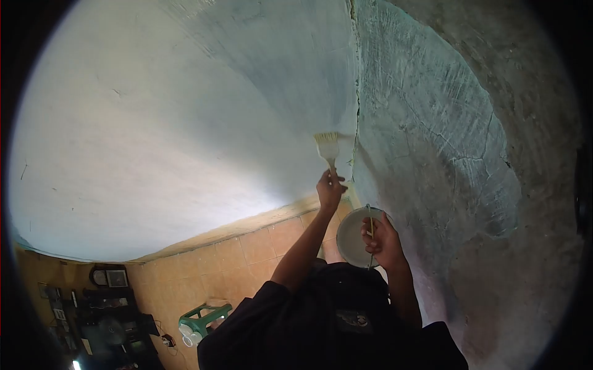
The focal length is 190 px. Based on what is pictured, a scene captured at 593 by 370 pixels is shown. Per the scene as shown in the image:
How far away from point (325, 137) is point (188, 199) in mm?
570

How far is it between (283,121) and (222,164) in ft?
0.772

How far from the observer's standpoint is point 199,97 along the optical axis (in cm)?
29.9

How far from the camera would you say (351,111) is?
0.489 meters

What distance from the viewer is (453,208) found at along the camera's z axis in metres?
0.220

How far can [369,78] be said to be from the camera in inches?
12.76

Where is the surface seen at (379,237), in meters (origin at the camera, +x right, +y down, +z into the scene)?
(0.189, 0.111, 0.415)

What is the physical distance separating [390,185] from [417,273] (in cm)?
28.1

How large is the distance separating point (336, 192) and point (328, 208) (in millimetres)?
53

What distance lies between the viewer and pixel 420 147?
0.879 ft

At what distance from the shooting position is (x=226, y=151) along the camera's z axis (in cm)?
50.2

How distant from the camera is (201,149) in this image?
0.455 metres

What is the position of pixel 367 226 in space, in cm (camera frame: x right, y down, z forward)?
(16.3, 8.6, 43.1)

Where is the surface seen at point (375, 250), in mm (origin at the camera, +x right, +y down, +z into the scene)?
(178, 140, 406)

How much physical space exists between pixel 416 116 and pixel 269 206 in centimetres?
100.5

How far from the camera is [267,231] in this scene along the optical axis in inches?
64.20

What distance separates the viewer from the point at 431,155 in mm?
242
